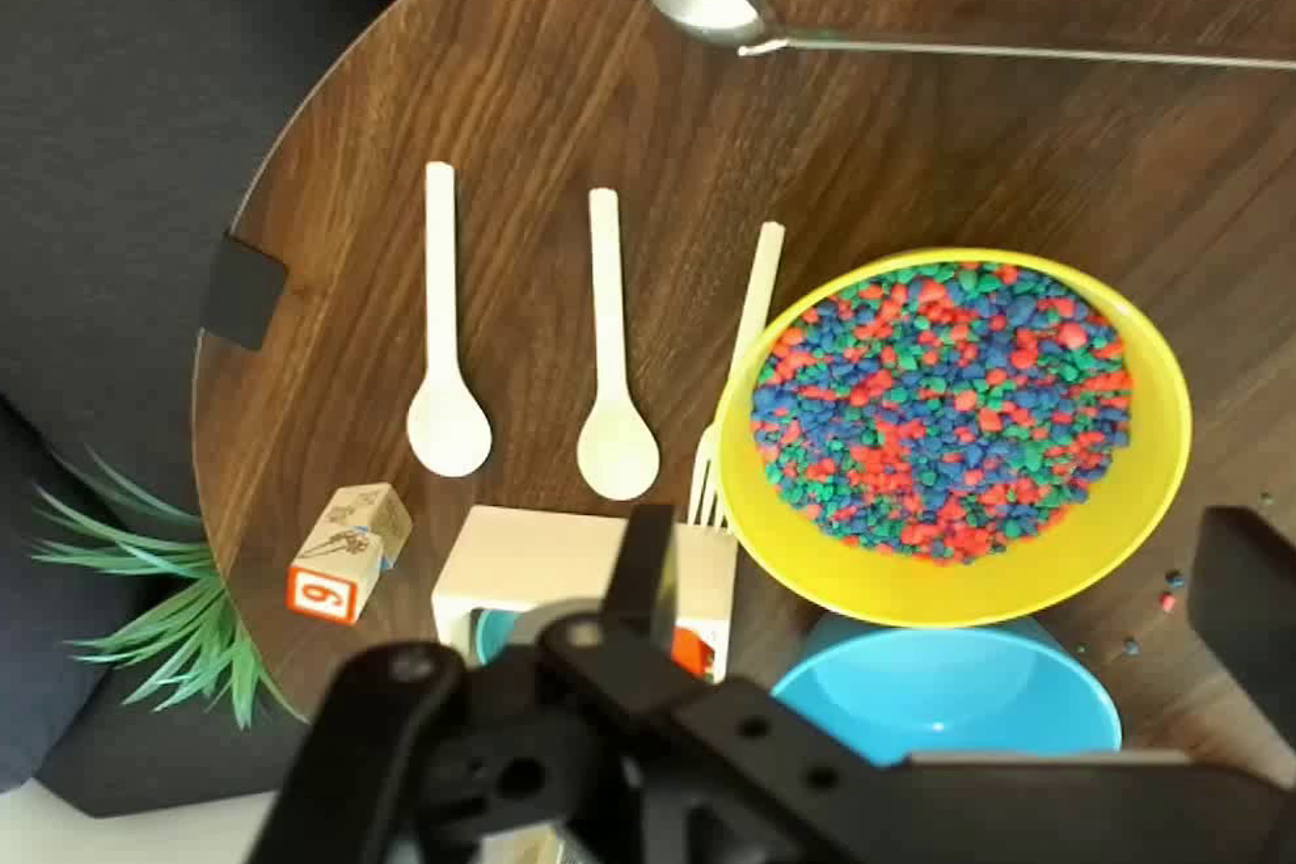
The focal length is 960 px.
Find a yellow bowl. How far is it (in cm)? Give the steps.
Location: (1126, 508)
Endpoints: (718, 437), (1191, 437)
Size in pixels = 1191 - 718 = 473 px
Actual size ≈ 17.2 cm
Distance = focal length × actual size / size in pixels = 960 × 17.2 / 473 = 34.9 cm
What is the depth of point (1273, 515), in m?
0.45
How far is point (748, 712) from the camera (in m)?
0.09
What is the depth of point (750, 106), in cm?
35.0
